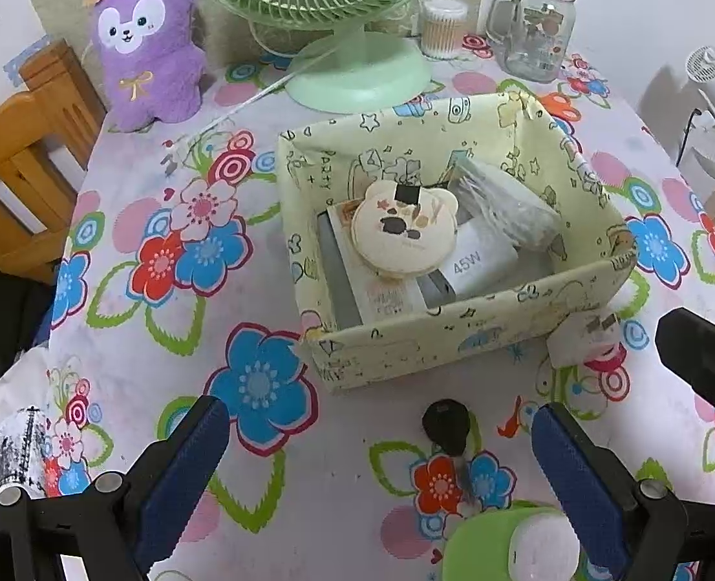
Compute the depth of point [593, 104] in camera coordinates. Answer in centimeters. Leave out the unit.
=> 41.1
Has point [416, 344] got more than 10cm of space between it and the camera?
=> yes
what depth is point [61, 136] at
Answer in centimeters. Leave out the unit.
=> 43.4
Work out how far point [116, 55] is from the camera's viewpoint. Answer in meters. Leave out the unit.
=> 0.335
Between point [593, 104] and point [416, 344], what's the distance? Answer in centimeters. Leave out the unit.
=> 43.7
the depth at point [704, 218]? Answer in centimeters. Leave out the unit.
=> 32.3
